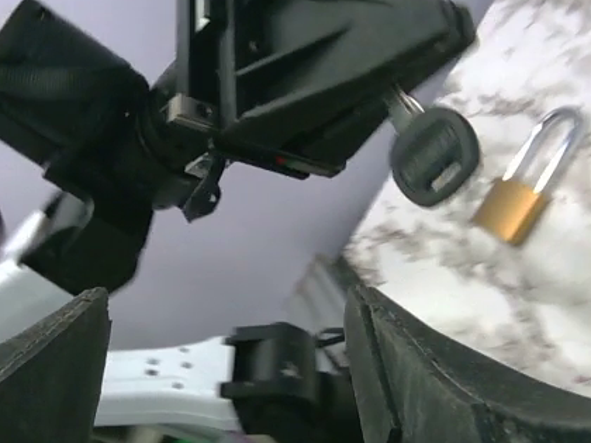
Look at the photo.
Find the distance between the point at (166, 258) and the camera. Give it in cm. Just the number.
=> 70.4
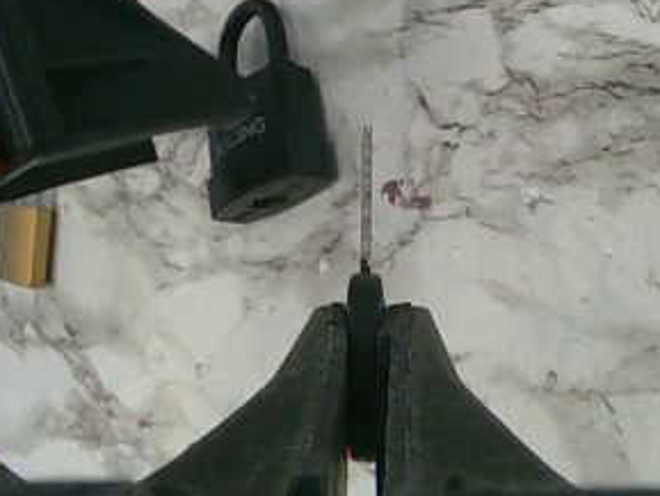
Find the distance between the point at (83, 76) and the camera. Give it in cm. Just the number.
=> 26.8
